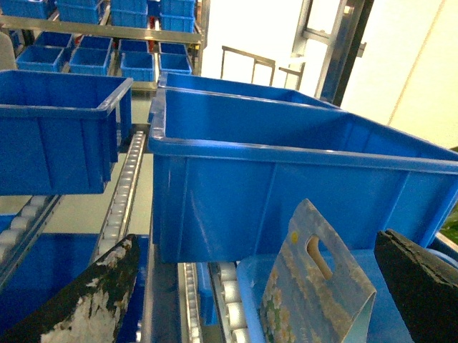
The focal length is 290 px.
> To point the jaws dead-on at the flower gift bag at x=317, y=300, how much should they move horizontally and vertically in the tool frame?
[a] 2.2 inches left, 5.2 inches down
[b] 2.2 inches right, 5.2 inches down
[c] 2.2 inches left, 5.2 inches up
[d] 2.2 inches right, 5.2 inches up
b
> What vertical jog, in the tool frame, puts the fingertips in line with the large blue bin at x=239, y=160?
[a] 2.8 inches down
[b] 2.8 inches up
a
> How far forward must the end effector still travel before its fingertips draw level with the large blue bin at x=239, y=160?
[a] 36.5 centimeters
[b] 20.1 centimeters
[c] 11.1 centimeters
b
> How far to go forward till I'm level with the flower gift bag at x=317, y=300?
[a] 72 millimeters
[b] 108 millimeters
a
